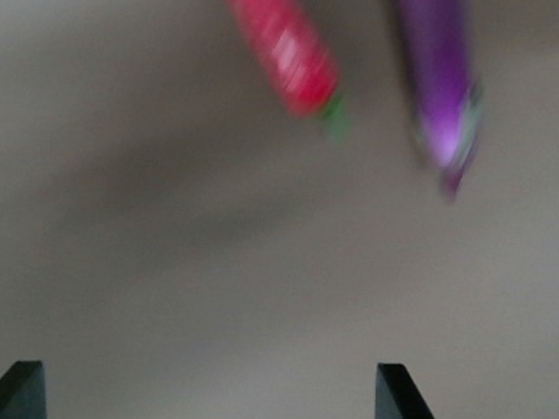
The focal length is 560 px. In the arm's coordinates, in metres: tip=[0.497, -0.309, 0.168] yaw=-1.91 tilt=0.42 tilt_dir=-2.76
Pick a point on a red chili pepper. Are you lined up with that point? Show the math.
Red chili pepper: pixel (292, 55)
Spot straight below the gripper: (141, 160)
Error right in the image ≈ 0.083 m
Error up in the image ≈ 0.058 m
Image right, in the arm's axes = (cos(yaw), sin(yaw)) = (cos(-1.91), sin(-1.91)) = (-0.333, -0.943)
Image up, in the arm's axes = (-sin(yaw), cos(yaw)) = (0.943, -0.333)
Move = error right · image right + error up · image up = 0.083 · (-0.333, -0.943) + 0.058 · (0.943, -0.333) = (0.027, -0.098) m
New position = tip + move = (0.497, -0.309) + (0.027, -0.098) = (0.524, -0.407) m
Distance to move = √(0.027² + (-0.098)²) = 0.102 m
Lined up (within 0.02 m)? 0.102 ≥ 0.02, so no
